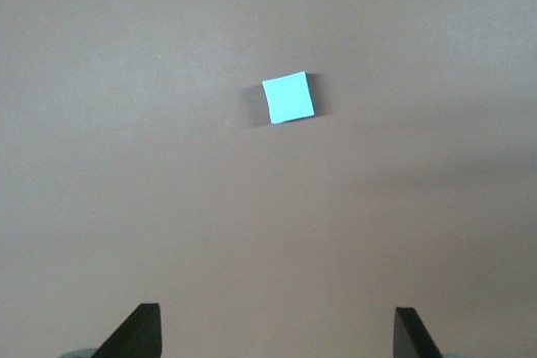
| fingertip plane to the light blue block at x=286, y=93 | 384 mm |
